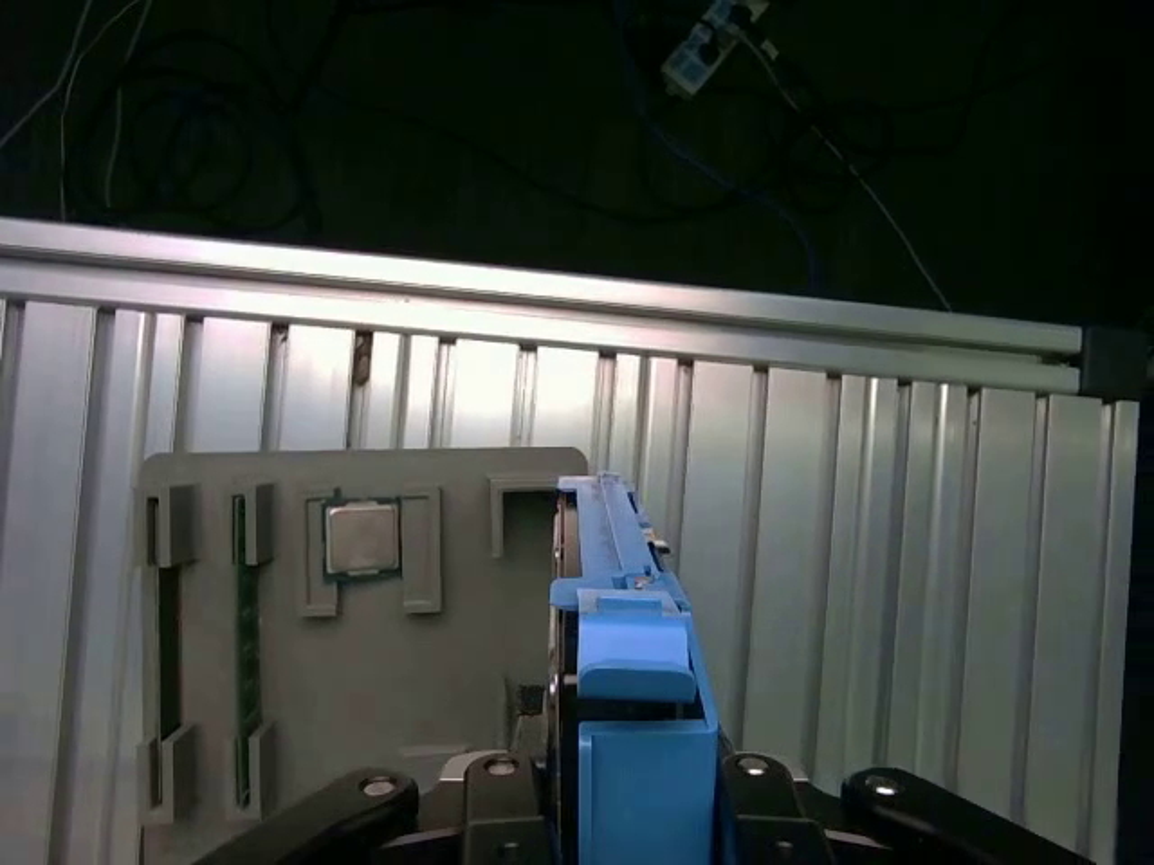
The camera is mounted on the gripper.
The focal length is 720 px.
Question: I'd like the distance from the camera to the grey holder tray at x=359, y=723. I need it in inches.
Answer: 13.1 inches

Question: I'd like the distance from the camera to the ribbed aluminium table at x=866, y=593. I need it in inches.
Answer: 14.6 inches

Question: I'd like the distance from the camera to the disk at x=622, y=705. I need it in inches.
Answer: 4.3 inches

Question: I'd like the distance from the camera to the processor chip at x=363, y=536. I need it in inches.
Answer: 12.9 inches

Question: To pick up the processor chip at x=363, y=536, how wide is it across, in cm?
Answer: 3.2 centimeters

